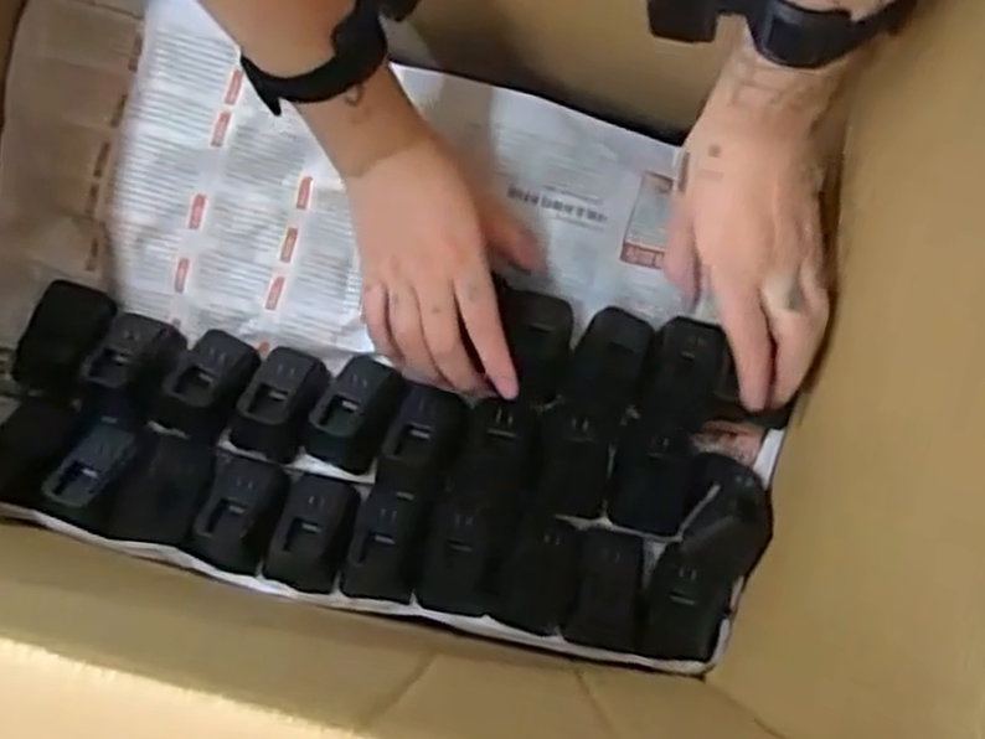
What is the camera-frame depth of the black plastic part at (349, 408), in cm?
57.7
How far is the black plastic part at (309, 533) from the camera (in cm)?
57.3
